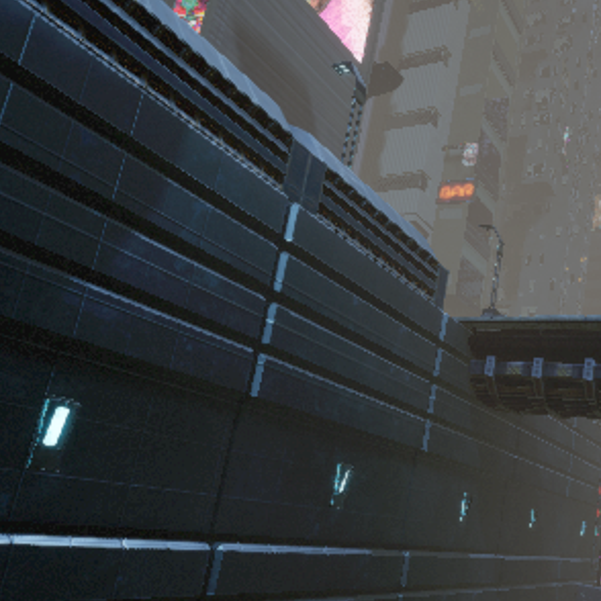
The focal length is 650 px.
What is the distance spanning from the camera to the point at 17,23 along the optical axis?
8.63 metres

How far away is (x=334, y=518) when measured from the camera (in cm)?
1301

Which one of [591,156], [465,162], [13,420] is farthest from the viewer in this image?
[591,156]

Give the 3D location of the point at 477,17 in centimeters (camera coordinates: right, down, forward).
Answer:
(1651, -2579, 6048)

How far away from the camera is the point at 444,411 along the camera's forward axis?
16184 millimetres

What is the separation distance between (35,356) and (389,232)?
873 cm

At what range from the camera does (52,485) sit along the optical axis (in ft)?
28.9

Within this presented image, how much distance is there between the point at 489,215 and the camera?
58.2m

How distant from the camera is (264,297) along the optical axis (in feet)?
38.7

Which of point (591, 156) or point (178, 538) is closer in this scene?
point (178, 538)

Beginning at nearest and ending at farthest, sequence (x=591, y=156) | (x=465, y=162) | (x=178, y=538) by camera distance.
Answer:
1. (x=178, y=538)
2. (x=465, y=162)
3. (x=591, y=156)

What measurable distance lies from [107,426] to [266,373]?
2.87 meters

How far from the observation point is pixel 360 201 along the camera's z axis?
1460 cm

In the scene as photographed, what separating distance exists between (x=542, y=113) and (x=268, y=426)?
67.6 meters

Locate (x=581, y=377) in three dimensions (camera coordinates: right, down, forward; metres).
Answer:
(6.95, 1.88, 15.10)

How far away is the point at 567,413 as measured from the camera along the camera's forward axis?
55.4 feet

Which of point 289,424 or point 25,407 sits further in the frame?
point 289,424

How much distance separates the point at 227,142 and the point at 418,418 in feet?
24.7

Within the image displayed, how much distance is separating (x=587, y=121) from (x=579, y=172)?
30.6ft

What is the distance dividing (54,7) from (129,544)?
714cm

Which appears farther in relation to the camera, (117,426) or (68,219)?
(117,426)

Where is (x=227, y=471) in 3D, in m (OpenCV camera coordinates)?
(-1.12, 2.83, 10.97)

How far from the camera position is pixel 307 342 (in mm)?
12245
